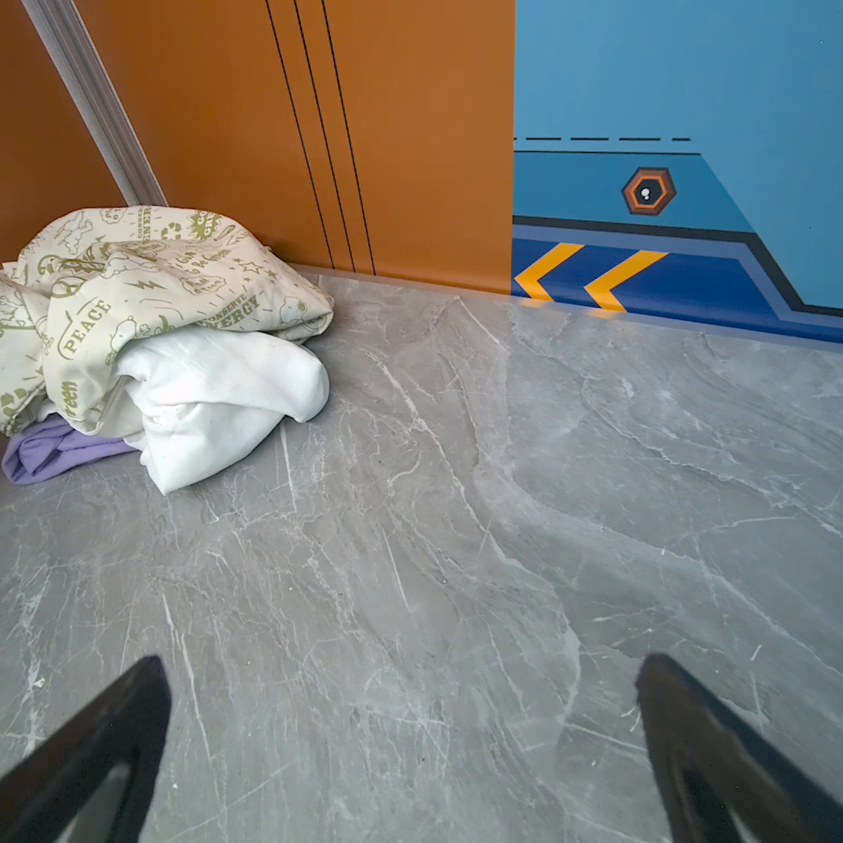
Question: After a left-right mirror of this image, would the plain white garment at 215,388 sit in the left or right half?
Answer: right

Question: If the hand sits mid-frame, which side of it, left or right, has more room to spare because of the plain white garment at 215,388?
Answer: right

